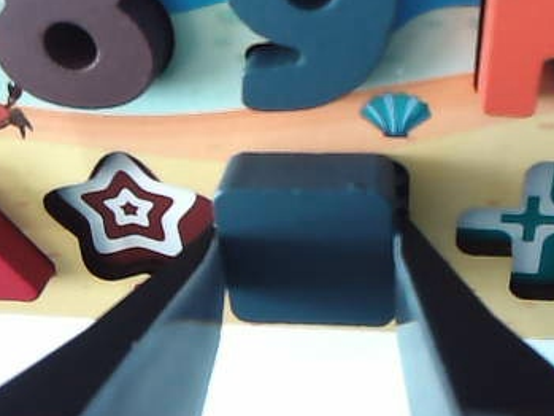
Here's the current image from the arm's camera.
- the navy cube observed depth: 0.120 m
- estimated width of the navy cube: 0.030 m
